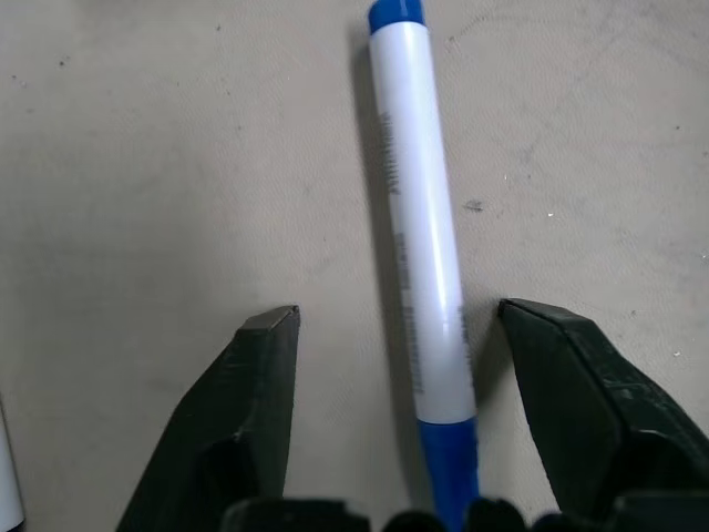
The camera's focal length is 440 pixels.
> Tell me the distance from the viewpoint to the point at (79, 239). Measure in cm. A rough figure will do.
11
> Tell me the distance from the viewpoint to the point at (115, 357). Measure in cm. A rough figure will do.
11
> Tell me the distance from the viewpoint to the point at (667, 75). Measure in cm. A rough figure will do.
11
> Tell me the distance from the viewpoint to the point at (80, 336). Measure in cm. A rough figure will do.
11
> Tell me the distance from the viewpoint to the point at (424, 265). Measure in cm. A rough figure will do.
10
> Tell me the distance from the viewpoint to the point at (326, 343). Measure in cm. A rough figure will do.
11
